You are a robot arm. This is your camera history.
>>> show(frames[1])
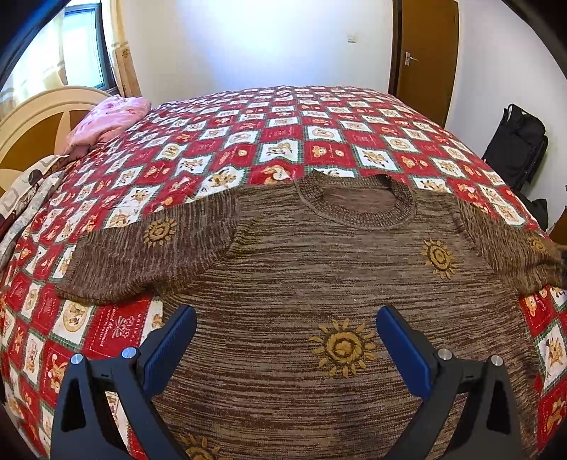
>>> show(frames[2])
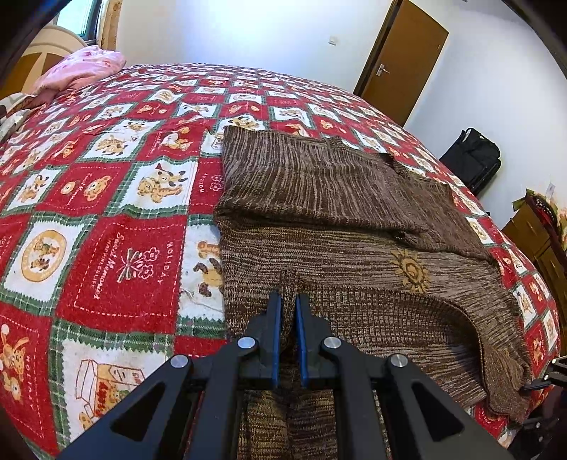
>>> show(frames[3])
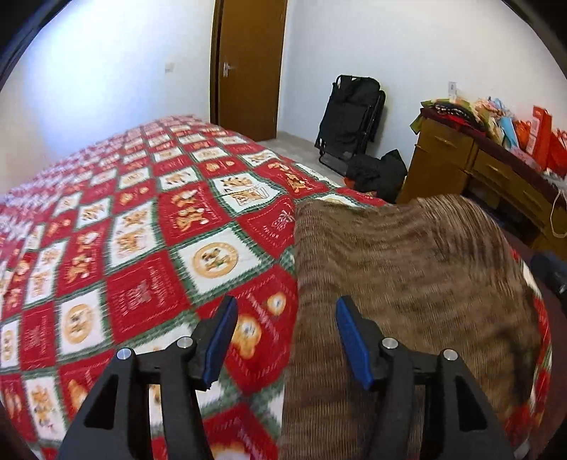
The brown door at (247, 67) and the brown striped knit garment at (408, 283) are 260.1 cm apart.
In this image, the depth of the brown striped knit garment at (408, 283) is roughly 14.6 cm.
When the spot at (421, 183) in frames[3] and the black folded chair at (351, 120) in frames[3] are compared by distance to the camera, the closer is the spot at (421, 183) in frames[3].
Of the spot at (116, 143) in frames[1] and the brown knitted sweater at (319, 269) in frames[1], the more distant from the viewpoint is the spot at (116, 143) in frames[1].
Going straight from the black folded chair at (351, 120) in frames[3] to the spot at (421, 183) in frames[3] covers 94.4 cm.
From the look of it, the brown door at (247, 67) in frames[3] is 178.0 cm from the camera.
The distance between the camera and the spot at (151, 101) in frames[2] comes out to 32.5 cm.
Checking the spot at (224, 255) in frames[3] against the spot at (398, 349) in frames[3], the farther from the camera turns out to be the spot at (224, 255) in frames[3].
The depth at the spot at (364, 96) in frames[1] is 80.5 cm.
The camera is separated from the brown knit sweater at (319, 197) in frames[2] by 20.1 cm.
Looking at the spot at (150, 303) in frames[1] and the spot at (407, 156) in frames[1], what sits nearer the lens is the spot at (150, 303) in frames[1].
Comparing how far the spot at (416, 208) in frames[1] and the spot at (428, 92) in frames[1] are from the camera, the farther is the spot at (428, 92) in frames[1].
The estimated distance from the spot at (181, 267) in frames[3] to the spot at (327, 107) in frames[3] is 207.7 cm.
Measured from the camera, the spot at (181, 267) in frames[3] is 22.4 cm away.
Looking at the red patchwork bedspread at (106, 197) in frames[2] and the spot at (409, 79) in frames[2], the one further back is the spot at (409, 79) in frames[2].
